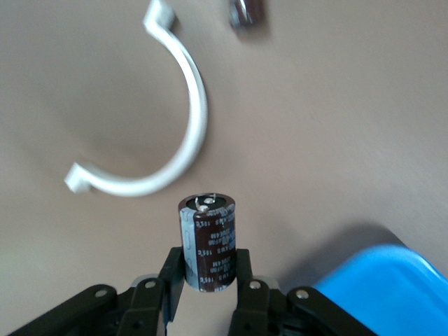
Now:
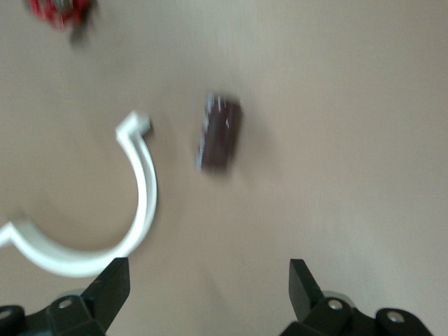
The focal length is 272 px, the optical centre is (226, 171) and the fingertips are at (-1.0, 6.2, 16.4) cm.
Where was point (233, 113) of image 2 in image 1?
out of view
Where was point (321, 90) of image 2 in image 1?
out of view
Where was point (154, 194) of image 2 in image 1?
[200, 84]
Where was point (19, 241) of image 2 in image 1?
[91, 179]
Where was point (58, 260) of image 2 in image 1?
[130, 184]
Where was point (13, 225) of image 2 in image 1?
[80, 165]
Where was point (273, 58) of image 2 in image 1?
out of view
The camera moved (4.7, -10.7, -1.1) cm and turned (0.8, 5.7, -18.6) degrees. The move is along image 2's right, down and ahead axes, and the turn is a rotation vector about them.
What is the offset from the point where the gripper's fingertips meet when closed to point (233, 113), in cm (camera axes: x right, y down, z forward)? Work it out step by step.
Same point in image 1: out of view, so can't triangulate
Depth by eye ≈ 22.4 cm
Right of the camera = (x − centre x) × depth ÷ focal length = (233 − 226) × 22.4 ÷ 272 = 0.6 cm
Down from the camera = (y − centre y) × depth ÷ focal length = (113 − 171) × 22.4 ÷ 272 = -4.8 cm
Offset = (right, down, depth) − fingertips = (0.6, -4.8, 22.4) − (-1.0, 6.2, 16.4) = (1.6, -11.0, 6.0) cm
Would the fingertips close on that exact spot? no
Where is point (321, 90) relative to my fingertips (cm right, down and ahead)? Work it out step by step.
Same point in image 1: out of view, so can't triangulate
Depth by eye ≈ 23.1 cm
Right of the camera = (x − centre x) × depth ÷ focal length = (321 − 226) × 23.1 ÷ 272 = 8.1 cm
Down from the camera = (y − centre y) × depth ÷ focal length = (90 − 171) × 23.1 ÷ 272 = -6.9 cm
Offset = (right, down, depth) − fingertips = (8.1, -6.9, 23.1) − (-1.0, 6.2, 16.4) = (9.1, -13.1, 6.7) cm
Would the fingertips close on that exact spot? no
